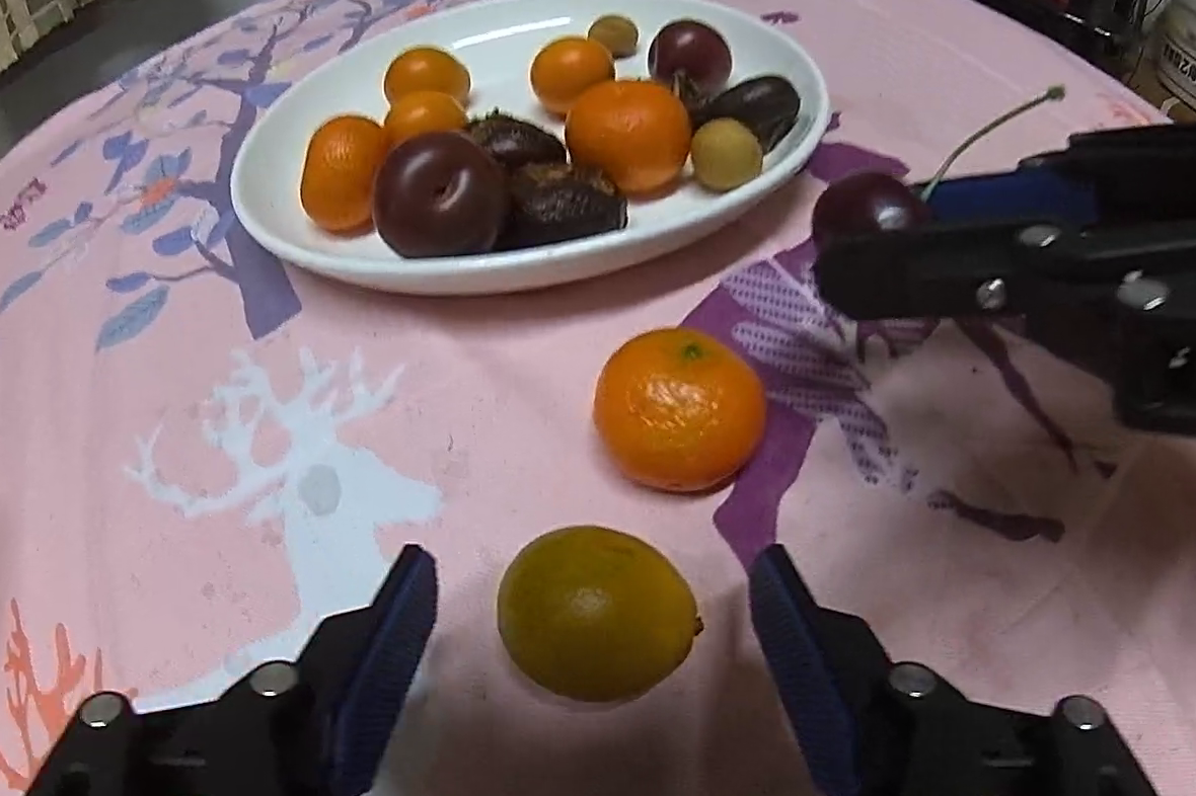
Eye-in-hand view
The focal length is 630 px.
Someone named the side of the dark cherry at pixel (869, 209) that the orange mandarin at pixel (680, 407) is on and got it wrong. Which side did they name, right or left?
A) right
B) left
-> A
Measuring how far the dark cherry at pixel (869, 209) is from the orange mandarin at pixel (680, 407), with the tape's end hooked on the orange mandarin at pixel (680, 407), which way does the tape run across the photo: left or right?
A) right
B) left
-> A
